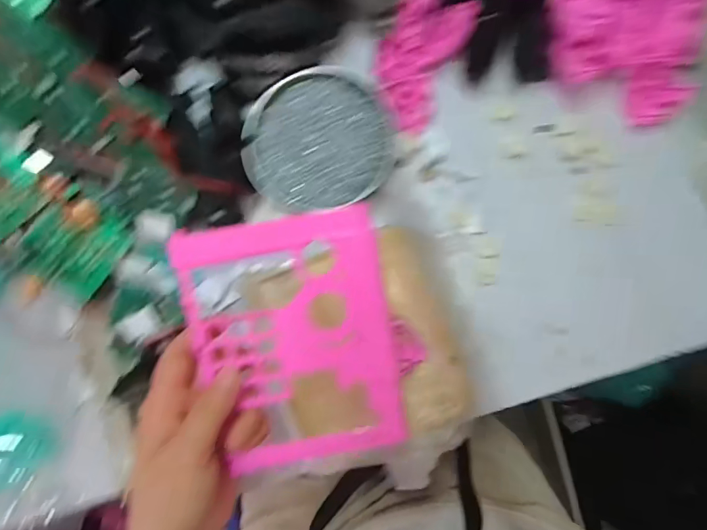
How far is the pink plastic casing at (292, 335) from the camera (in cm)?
26.7
